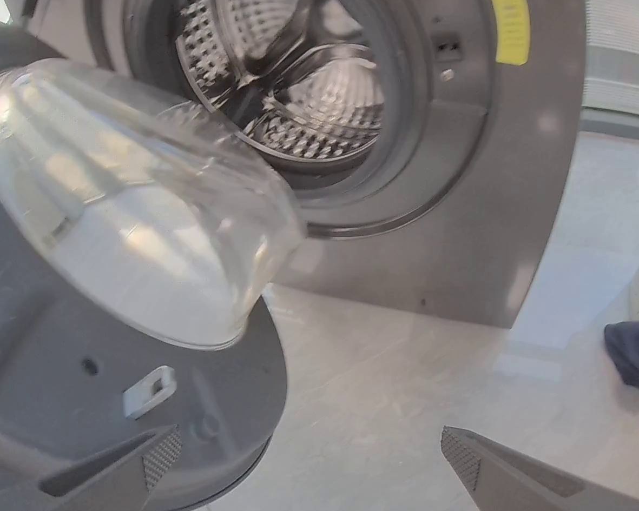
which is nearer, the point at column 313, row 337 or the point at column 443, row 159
The point at column 443, row 159
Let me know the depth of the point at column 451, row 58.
About 0.173 meters
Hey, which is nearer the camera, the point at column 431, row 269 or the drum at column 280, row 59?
The point at column 431, row 269
